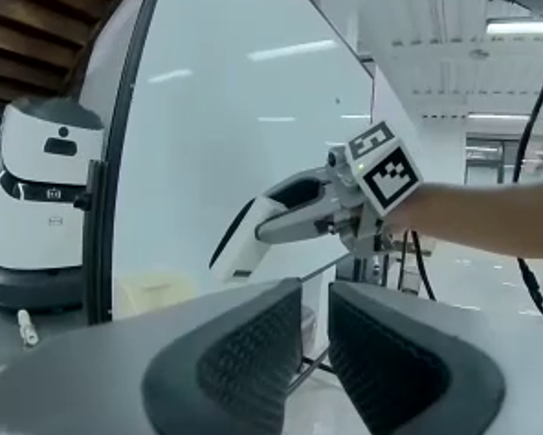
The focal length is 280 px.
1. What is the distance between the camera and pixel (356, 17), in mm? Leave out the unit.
1625
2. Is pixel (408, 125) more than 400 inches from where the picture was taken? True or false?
False.
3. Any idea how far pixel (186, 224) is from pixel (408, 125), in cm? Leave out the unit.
565.9
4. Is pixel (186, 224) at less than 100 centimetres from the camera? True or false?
True.
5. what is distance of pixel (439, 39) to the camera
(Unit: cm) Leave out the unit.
235.4
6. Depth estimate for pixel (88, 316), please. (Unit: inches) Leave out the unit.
15.7
